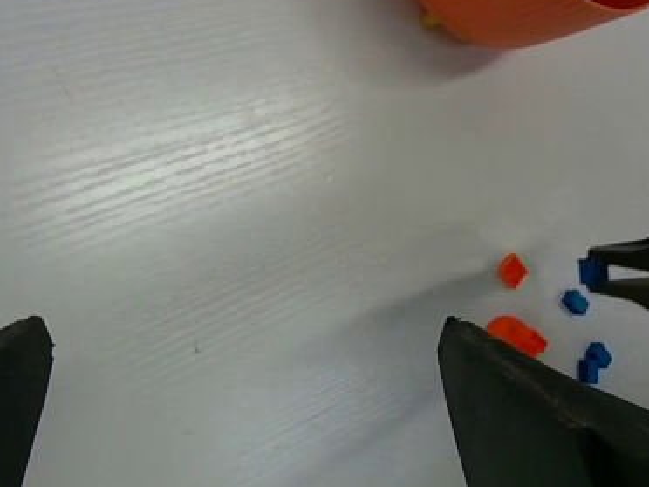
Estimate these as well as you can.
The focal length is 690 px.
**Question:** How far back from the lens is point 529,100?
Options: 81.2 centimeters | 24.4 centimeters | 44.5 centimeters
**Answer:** 44.5 centimeters

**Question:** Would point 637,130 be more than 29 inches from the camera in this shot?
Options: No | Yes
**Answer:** No

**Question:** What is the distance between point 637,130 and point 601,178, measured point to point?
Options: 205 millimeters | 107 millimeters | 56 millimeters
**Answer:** 56 millimeters

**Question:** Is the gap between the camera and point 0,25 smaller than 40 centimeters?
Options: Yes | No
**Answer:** Yes

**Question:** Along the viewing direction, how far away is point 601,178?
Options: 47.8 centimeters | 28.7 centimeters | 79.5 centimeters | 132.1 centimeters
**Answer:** 47.8 centimeters

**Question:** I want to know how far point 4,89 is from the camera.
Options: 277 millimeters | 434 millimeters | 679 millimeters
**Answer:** 277 millimeters

